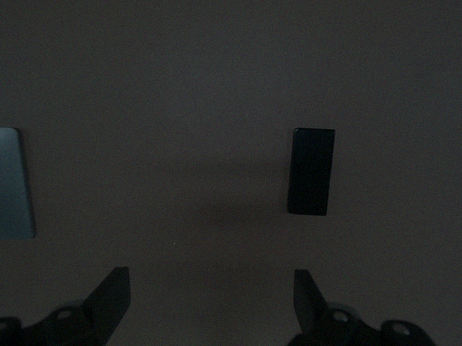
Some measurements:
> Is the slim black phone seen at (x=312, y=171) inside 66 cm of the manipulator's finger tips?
yes
